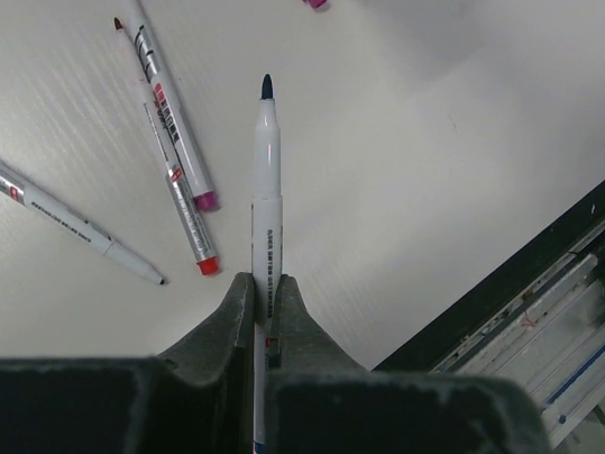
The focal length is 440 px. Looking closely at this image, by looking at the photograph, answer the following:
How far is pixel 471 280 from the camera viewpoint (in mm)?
283

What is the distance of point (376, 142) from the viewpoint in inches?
10.37

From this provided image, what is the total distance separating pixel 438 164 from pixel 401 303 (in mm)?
90

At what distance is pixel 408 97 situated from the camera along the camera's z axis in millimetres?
273

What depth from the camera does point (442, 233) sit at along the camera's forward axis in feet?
0.91

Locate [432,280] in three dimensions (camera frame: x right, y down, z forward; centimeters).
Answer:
(8.0, 3.3, 27.3)

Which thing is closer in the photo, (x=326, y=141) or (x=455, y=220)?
(x=326, y=141)

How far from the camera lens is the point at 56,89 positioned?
0.678 ft

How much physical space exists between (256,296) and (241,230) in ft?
0.38

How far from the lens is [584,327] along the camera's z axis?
0.31 metres

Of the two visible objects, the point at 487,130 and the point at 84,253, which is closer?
the point at 84,253

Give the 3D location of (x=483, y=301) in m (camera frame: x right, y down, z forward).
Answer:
(0.119, 0.049, 0.291)

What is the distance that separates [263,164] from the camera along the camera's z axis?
0.13 metres

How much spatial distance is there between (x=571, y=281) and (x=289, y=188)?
0.22 metres

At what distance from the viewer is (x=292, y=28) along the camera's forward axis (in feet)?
0.82

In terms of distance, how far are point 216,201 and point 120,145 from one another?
0.178ft

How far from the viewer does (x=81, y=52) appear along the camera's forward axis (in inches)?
8.32

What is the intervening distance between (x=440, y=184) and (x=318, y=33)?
117 mm

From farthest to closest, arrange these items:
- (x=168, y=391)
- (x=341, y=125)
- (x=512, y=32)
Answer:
(x=512, y=32), (x=341, y=125), (x=168, y=391)

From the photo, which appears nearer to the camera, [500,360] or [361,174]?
[361,174]

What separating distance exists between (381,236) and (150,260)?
0.13 m

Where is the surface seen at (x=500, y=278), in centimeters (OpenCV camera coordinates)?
(13.1, 3.4, 29.4)

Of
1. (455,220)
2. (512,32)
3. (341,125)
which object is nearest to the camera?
(341,125)
